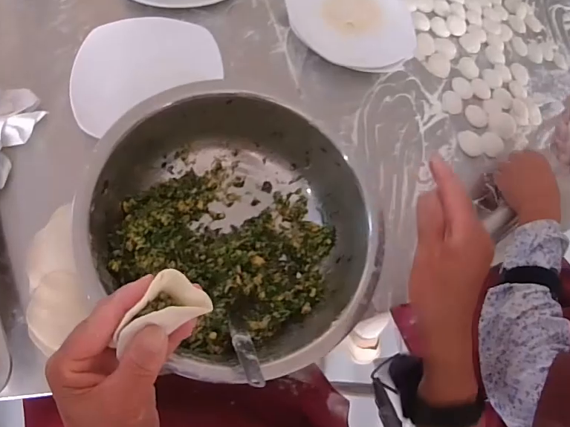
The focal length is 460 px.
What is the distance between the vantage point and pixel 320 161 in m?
0.489

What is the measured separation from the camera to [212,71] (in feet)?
1.710

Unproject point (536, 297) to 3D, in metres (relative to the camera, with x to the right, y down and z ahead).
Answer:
(0.256, 0.091, 0.410)

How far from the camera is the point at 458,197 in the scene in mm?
339

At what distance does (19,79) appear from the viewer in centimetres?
49.3

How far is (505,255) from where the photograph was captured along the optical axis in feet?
1.587

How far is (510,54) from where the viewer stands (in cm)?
70.4

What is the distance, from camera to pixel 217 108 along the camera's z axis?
0.471 metres

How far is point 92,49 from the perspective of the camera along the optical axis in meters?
0.491

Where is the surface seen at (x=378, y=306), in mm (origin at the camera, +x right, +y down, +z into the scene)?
(107, 107, 510)

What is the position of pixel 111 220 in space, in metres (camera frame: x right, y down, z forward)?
(-0.172, 0.010, 0.432)

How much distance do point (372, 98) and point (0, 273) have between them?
1.682ft

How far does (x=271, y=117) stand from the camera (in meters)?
0.483
